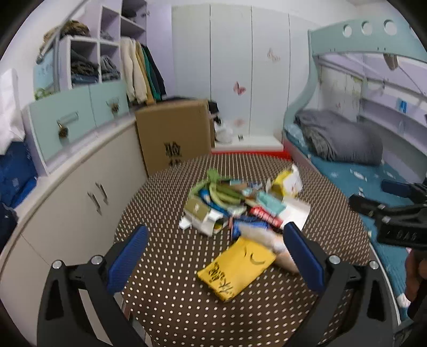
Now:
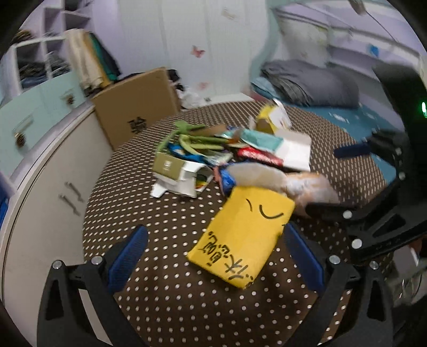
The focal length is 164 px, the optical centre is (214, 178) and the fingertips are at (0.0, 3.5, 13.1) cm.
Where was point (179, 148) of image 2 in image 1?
[207, 194]
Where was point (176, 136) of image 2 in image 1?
[207, 184]
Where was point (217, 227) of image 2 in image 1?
[221, 260]
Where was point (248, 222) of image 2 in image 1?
[241, 262]
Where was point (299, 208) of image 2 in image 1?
[279, 261]
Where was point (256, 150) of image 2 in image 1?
[263, 211]
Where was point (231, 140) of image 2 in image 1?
[248, 197]
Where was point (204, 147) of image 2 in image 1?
[226, 198]
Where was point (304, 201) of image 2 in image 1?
[283, 257]
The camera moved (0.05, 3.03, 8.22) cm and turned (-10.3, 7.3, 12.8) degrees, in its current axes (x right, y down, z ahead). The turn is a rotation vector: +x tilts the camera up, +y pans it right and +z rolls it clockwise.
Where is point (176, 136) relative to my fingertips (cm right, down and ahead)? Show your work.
Same point in image 1: (207, 184)
Lens distortion: too large to triangulate
Estimated depth ≈ 26.8 cm
Right of the camera ≈ -6.4 cm
Down from the camera ≈ -7.1 cm
Offset = (right, down, depth) - fingertips = (-6.4, -7.1, 26.8) - (0.0, 3.5, 13.1) = (-6.4, -10.6, 13.7) cm
Would closing now pinch that exact spot? no
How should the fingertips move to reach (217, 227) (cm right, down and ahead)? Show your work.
Same point in image 1: (221, 260)
Lens distortion: small
Corrected for the turn = (221, 260) rotated by (10.3, -7.3, -12.8) degrees = (214, 225)
Disparity in x = 214 - 217 = -3 px, too small to triangulate
Estimated depth ≈ 14.6 cm
Right of the camera = (x - centre x) × depth / focal length = (217 - 214) × 14.6 / 164 = 0.3 cm
Down from the camera = (y - centre y) × depth / focal length = (227 - 178) × 14.6 / 164 = 4.4 cm
Offset = (right, down, depth) - fingertips = (0.3, 4.4, 14.6) - (0.0, 3.5, 13.1) = (0.3, 0.9, 1.5) cm
Would closing now pinch that exact spot? maybe
